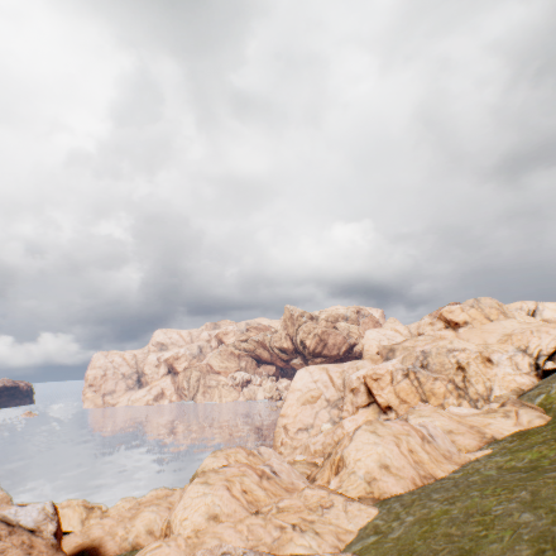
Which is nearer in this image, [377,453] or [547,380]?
[377,453]

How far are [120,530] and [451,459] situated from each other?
33.3 metres

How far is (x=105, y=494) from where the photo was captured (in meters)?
69.5

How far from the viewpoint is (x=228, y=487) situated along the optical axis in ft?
106

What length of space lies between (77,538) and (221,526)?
2363 centimetres

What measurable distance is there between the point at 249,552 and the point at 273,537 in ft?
21.6

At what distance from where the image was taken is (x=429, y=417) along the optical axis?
51660 mm

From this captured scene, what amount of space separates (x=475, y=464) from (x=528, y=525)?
19.7m

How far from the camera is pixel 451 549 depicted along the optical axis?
19233 millimetres

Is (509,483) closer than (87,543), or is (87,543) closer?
(509,483)

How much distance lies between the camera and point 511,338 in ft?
262

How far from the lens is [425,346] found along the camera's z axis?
80.4m

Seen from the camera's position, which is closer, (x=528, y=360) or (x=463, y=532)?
(x=463, y=532)

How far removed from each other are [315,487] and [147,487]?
185 feet

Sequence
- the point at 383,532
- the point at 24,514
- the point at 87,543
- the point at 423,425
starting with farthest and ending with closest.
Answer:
1. the point at 423,425
2. the point at 87,543
3. the point at 24,514
4. the point at 383,532

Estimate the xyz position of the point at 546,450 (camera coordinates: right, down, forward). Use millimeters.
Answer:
(21928, 14334, 34347)

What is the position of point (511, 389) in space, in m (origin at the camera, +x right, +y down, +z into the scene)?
(40.34, 19.83, 72.60)

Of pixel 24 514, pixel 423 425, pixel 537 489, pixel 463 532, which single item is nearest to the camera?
pixel 463 532

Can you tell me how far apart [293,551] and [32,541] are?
20123mm

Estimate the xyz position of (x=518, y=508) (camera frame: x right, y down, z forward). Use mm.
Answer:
(12089, 11756, 21021)

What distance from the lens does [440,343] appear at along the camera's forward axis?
7979 cm

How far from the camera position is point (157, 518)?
131ft

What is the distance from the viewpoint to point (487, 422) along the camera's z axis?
5331 cm
